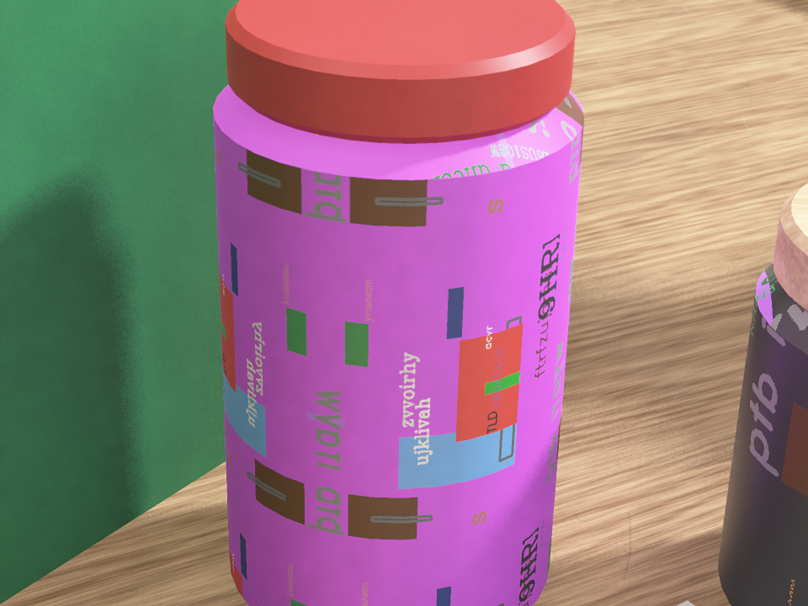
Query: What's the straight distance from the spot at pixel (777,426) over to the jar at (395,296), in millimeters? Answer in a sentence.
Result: The spot at pixel (777,426) and the jar at (395,296) are 88 mm apart.
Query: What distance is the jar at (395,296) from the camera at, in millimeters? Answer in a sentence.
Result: The jar at (395,296) lies at roughly 299 mm from the camera.
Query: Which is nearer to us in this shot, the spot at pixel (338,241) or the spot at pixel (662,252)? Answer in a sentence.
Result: Of the spot at pixel (338,241) and the spot at pixel (662,252), the camera is closer to the spot at pixel (338,241).
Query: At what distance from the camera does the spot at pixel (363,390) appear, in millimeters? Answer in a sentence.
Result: The distance from the camera to the spot at pixel (363,390) comes out to 309 mm.
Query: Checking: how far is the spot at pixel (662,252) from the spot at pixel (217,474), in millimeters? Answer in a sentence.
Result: The spot at pixel (662,252) and the spot at pixel (217,474) are 193 mm apart.
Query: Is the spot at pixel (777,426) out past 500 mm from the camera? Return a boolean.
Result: false
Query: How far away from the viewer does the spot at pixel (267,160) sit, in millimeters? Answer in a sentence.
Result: The camera sees the spot at pixel (267,160) at a depth of 296 mm.
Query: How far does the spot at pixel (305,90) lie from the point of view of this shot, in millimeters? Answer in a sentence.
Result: The depth at the spot at pixel (305,90) is 288 mm.
